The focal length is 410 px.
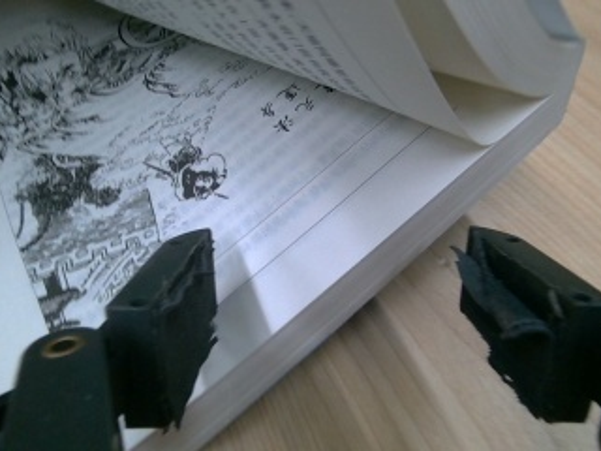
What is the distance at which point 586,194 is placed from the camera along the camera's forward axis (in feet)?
0.488

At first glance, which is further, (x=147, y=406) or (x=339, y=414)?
(x=339, y=414)

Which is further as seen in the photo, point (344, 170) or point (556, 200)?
point (556, 200)

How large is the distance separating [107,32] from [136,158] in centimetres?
7.6

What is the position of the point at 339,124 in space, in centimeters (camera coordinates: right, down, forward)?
(1.2, -3.2, 13.2)

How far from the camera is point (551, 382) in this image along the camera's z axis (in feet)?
0.209

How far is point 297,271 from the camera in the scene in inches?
3.72

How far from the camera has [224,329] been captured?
9.0 centimetres

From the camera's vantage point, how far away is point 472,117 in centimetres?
11.6

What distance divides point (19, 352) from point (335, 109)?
0.363 feet

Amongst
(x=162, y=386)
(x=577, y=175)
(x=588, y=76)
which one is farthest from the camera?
(x=588, y=76)

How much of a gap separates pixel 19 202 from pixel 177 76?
7.1 cm

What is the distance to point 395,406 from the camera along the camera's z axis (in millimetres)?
119

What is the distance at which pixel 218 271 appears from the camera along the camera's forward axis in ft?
0.321

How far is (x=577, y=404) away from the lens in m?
0.064

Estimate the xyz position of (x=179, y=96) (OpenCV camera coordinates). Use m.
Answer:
(-0.045, -0.048, 0.153)

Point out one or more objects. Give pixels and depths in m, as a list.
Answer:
- printed page (143,177): 0.137 m
